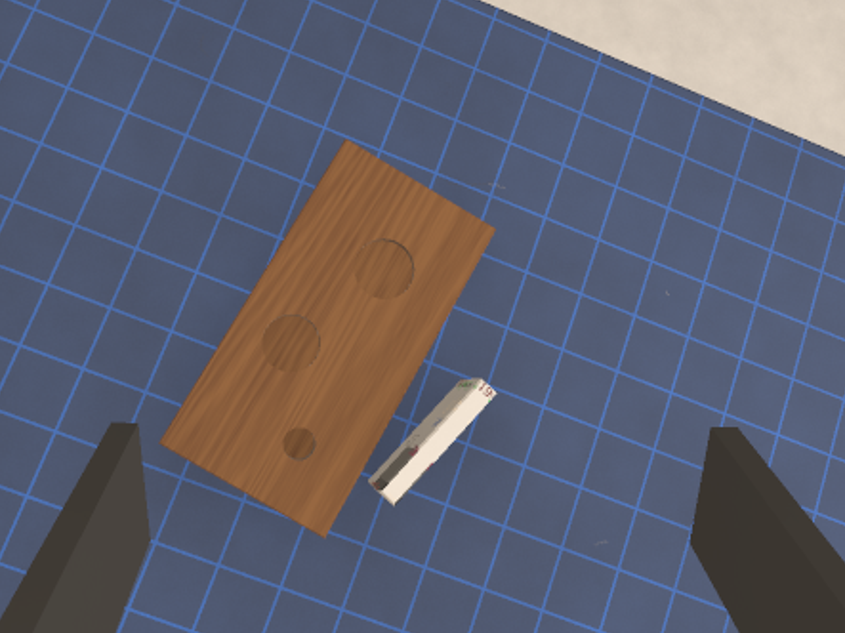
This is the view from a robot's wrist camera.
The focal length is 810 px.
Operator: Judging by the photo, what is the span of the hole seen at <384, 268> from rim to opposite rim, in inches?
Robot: 1 inch
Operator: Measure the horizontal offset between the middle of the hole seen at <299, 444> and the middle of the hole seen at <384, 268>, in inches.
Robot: 3 inches
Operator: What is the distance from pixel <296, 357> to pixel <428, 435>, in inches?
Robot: 2 inches
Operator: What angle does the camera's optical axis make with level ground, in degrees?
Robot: 78°
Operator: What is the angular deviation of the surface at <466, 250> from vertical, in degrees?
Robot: 90°
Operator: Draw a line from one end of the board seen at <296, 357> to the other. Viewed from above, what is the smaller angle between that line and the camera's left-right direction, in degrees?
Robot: 61°
